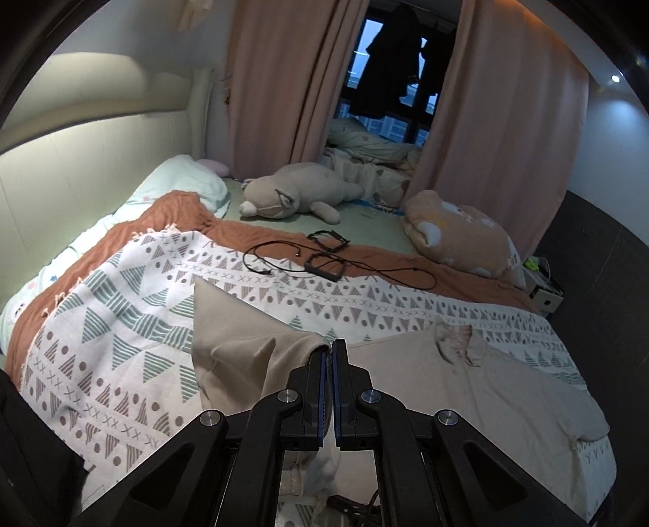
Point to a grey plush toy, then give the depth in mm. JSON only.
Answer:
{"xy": [292, 191], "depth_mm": 897}

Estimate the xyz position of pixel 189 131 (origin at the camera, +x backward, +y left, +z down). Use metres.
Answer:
(-0.992, 0.721, -0.797)

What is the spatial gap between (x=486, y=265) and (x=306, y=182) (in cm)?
83.2

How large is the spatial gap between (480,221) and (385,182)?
2.055ft

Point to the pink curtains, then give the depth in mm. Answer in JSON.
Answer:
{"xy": [284, 81], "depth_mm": 971}

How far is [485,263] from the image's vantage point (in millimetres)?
891

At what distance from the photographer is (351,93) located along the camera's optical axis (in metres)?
1.430

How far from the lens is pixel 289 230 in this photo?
86.5 cm

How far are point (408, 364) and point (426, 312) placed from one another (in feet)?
0.675

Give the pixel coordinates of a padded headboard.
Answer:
[102,134]

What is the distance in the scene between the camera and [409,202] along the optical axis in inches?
43.55

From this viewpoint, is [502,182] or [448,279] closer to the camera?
[448,279]

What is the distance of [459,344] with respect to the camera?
55.2cm

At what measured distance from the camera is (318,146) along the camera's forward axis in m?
1.185

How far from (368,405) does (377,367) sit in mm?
411

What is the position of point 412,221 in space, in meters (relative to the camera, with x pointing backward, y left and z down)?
(-1.028, -0.385, -0.266)

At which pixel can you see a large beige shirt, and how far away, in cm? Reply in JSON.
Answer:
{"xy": [467, 385], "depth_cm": 44.4}

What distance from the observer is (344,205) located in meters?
1.200

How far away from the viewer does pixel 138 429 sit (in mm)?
237

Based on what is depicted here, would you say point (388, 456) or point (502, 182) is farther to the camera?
point (502, 182)

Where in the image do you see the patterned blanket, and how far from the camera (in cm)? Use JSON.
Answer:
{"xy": [122, 324], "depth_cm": 35.7}

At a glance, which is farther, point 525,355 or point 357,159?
point 357,159

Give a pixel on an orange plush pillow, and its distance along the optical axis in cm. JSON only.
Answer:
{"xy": [458, 231], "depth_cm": 88.9}
